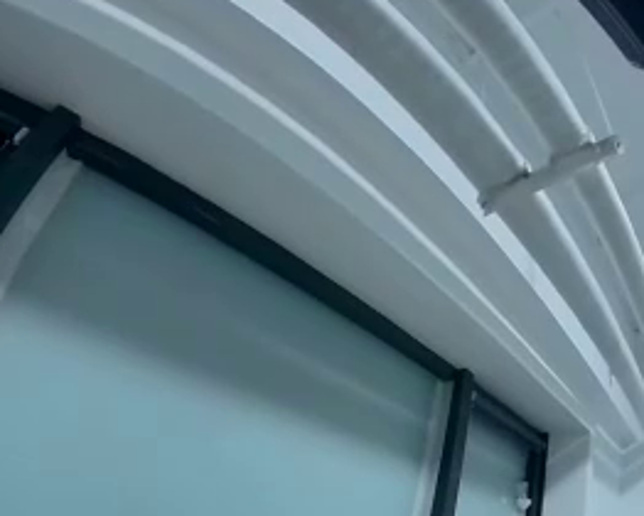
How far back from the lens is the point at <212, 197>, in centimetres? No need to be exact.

106 centimetres.

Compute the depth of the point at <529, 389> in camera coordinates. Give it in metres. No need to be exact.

1.38 metres.

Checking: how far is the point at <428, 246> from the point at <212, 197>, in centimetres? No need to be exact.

65 centimetres.

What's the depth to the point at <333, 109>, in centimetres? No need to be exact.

101 centimetres.

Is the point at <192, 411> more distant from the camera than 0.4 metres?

Yes.

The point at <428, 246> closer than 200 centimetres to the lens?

Yes.

